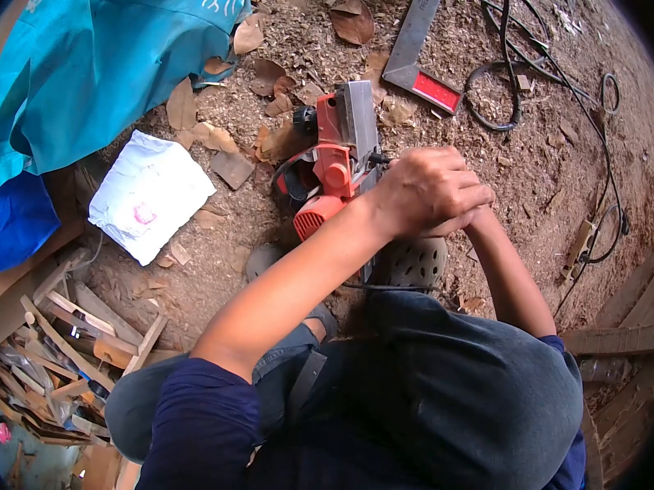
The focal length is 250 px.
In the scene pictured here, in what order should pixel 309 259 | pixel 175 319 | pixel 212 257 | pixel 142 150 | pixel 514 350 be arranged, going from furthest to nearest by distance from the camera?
pixel 175 319 > pixel 212 257 > pixel 142 150 > pixel 309 259 > pixel 514 350

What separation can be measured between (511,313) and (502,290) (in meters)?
0.040

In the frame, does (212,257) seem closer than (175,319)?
Yes

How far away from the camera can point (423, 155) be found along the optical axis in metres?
0.229

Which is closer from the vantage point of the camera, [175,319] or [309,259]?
[309,259]

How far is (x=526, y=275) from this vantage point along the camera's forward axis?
0.871 ft

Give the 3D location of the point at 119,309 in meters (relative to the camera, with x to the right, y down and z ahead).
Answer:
(-0.773, 0.245, 0.684)

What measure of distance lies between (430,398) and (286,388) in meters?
0.257

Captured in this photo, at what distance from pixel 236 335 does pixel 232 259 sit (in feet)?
0.950

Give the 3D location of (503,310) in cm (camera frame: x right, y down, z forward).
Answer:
(26.4, 9.6, 29.7)

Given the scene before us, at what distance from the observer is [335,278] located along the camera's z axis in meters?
0.267

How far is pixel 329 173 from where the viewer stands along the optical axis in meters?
0.284

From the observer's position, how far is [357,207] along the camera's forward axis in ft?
0.867

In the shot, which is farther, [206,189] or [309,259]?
[206,189]

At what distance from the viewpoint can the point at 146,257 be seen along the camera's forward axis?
44.3cm

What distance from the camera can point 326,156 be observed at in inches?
11.08

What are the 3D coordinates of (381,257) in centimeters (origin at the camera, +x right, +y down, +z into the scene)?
(10.1, 2.3, 45.8)

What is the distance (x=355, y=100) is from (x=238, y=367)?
321 mm

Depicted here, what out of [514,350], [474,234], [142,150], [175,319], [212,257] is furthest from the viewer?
[175,319]

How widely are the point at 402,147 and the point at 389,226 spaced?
172 mm

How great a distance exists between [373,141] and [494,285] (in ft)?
0.868

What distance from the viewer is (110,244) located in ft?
1.752

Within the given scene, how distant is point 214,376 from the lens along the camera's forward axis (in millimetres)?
200
